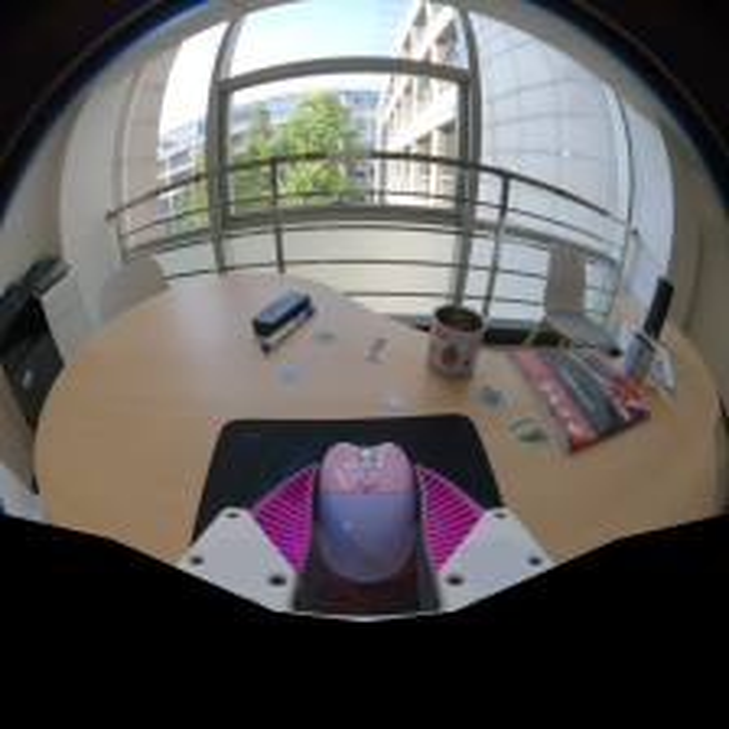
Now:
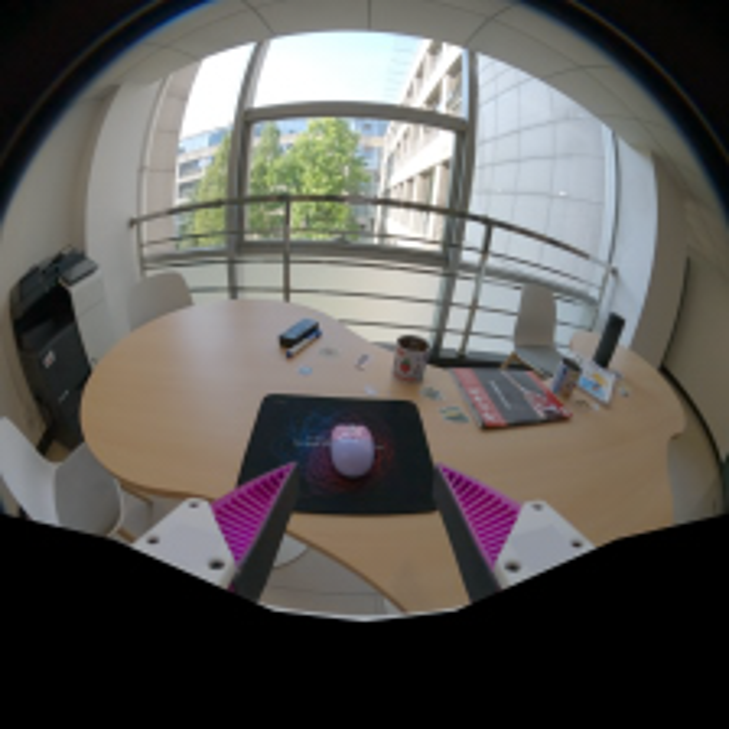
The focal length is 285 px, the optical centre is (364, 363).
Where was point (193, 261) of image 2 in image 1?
[176, 245]
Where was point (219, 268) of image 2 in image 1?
[205, 248]
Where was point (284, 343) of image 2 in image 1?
[259, 330]
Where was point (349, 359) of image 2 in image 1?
[359, 347]
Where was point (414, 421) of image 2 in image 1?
[475, 453]
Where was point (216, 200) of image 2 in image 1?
[195, 175]
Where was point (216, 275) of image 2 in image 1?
[202, 255]
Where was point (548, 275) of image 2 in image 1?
[568, 232]
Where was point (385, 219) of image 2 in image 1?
[386, 177]
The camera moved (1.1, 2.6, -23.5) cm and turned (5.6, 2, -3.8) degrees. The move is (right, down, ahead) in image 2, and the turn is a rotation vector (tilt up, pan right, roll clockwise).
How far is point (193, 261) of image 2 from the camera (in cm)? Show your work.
In image 1: (176, 245)
Lens distortion: too large to triangulate
Estimated depth ≈ 171.4 cm
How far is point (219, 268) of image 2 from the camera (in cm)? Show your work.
In image 1: (205, 248)
Lens distortion: too large to triangulate
Estimated depth ≈ 176.4 cm
